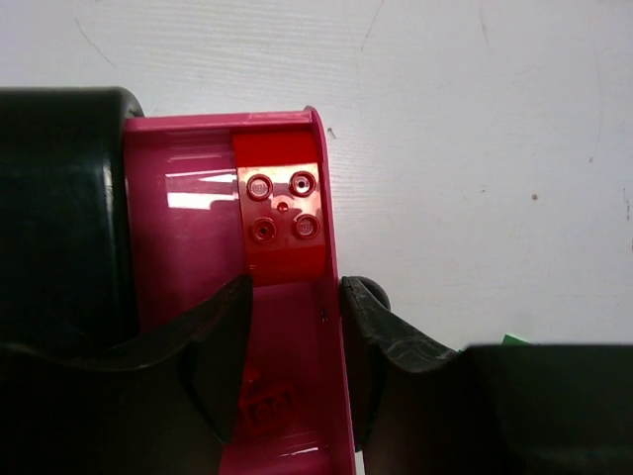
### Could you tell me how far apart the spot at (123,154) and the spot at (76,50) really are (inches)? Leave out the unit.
8.6

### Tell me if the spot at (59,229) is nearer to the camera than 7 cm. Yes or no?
no

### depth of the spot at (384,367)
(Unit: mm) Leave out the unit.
63

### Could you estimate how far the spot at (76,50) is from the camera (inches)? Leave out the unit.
11.1

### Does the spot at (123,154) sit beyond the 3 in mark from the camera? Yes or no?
yes

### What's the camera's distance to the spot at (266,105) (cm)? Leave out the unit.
31.2

